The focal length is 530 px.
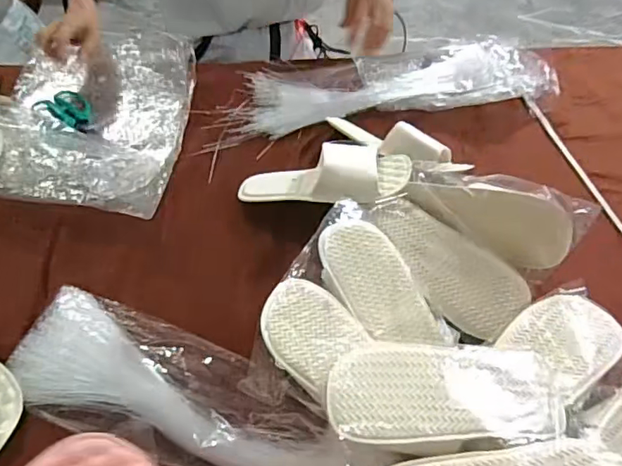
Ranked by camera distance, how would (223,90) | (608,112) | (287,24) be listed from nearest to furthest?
(223,90), (608,112), (287,24)

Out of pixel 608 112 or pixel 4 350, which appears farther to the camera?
pixel 608 112

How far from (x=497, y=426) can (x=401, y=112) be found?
1.769 feet

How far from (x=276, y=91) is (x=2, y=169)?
17.28 inches

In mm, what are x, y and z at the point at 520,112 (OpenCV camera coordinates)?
(361, -211, 944)

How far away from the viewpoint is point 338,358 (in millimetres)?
550

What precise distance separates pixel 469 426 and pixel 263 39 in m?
0.879

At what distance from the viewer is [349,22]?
2.775 ft

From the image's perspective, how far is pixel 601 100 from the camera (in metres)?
1.002

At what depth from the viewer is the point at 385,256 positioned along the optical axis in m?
0.653

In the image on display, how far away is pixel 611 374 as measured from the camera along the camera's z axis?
1.971 feet

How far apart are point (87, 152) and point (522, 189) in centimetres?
60.7

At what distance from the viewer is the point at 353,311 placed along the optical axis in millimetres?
615

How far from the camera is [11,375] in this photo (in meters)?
0.551

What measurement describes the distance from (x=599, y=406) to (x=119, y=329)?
1.711 feet

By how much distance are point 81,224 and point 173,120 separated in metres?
0.230

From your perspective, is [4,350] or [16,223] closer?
[4,350]

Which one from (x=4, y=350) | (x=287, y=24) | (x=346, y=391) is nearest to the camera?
(x=346, y=391)

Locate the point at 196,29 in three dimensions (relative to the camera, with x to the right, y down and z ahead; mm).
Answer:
(-240, -423, 1059)

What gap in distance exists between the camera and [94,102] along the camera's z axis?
33.03 inches

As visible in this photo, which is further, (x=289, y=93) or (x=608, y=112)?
(x=608, y=112)

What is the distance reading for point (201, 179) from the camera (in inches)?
30.47

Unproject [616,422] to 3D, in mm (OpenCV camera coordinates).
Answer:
(306, 190, 575)
